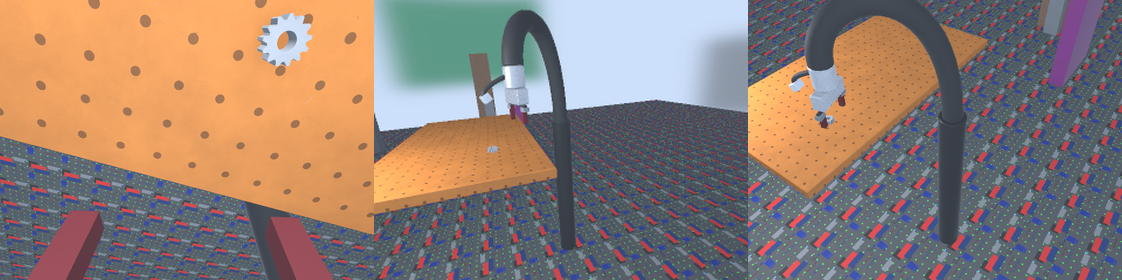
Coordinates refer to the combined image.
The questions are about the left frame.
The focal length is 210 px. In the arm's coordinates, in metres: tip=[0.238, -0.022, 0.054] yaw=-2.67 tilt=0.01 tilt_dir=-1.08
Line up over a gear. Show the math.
Gear: pixel (292, 42)
Going straight down, the gripper lands at: (187, 131)
Gap right in the image ≈ 0.073 m
Gap up in the image ≈ 0.077 m
Image right, in the arm's axes = (cos(yaw), sin(yaw)) = (cos(-2.67), sin(-2.67)) = (-0.891, -0.454)
Image up, in the arm's axes = (-sin(yaw), cos(yaw)) = (0.454, -0.891)
Move = gap right · image right + gap up · image up = 0.073 · (-0.891, -0.454) + 0.077 · (0.454, -0.891) = (-0.030, -0.102) m
Goal = tip + move = (0.238, -0.022) + (-0.030, -0.102) = (0.208, -0.124) m
Distance to move = √((-0.030)² + (-0.102)²) = 0.106 m
Lined up already (within 0.02 m)? 0.106 ≥ 0.02, so no
